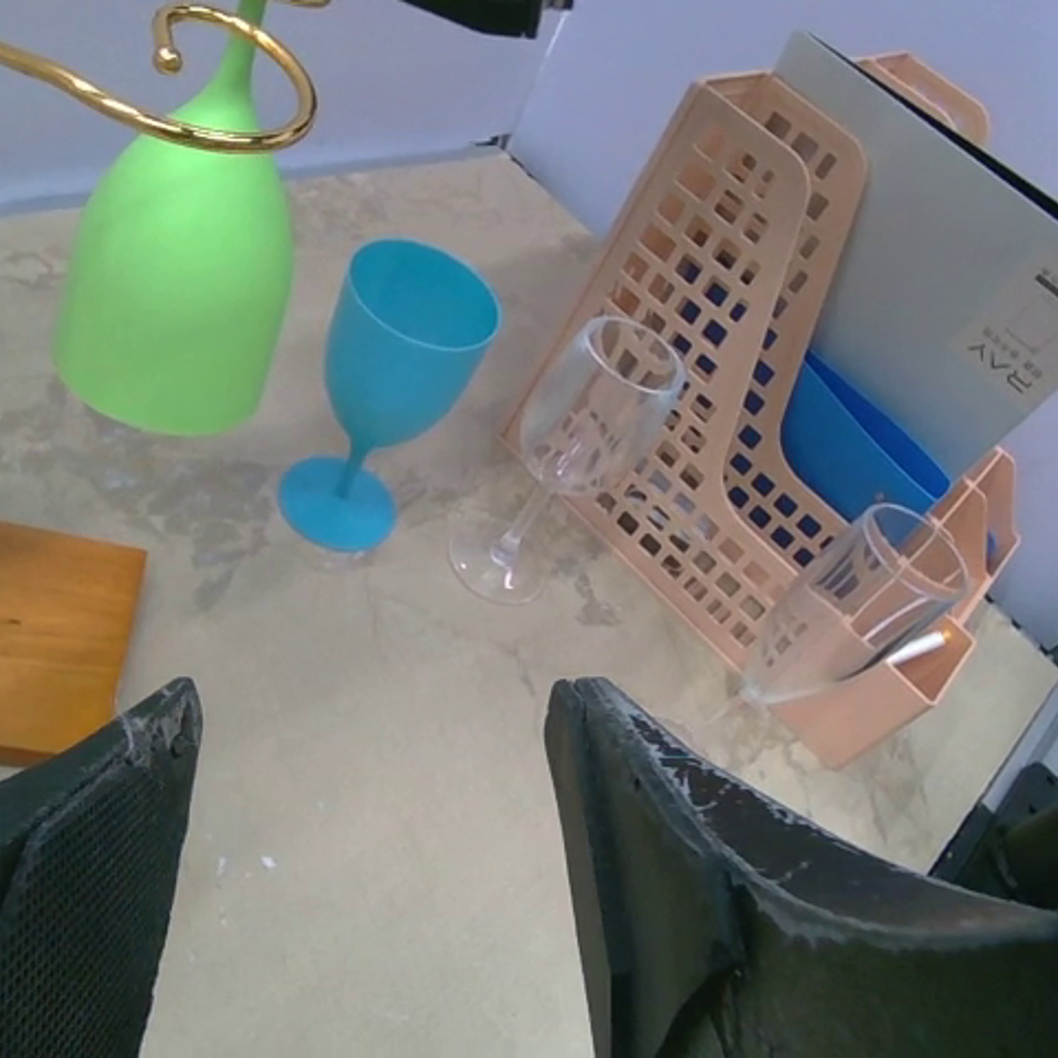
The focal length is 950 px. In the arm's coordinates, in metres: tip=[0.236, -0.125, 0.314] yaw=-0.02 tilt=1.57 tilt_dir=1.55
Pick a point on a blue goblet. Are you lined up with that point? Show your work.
Blue goblet: pixel (415, 309)
Going straight down, the gripper lands: below the image
Offset right in the image ≈ 0.048 m
Offset up in the image ≈ 0.348 m
Image right, in the arm's axes = (cos(yaw), sin(yaw)) = (cos(-0.02), sin(-0.02)) = (1.000, -0.020)
Image up, in the arm's axes = (-sin(yaw), cos(yaw)) = (0.020, 1.000)
Move = offset right × image right + offset up × image up = 0.048 × (1.000, -0.020) + 0.348 × (0.020, 1.000) = (0.055, 0.347) m
Target = tip + move = (0.236, -0.125) + (0.055, 0.347) = (0.291, 0.222) m
Length of the move = √(0.055² + 0.347²) = 0.351 m
Lined up (within 0.02 m)? 0.351 ≥ 0.02, so no
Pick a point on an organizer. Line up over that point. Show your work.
Organizer: pixel (721, 254)
Going straight down, the gripper lands: below the image
Offset right in the image ≈ 0.203 m
Offset up in the image ≈ 0.386 m
Image right, in the arm's axes = (cos(yaw), sin(yaw)) = (cos(-0.02), sin(-0.02)) = (1.000, -0.020)
Image up, in the arm's axes = (-sin(yaw), cos(yaw)) = (0.020, 1.000)
Move = offset right × image right + offset up × image up = 0.203 × (1.000, -0.020) + 0.386 × (0.020, 1.000) = (0.211, 0.382) m
Target = tip + move = (0.236, -0.125) + (0.211, 0.382) = (0.447, 0.257) m
Length of the move = √(0.211² + 0.382²) = 0.436 m
Lined up already (within 0.02 m)? 0.436 ≥ 0.02, so no
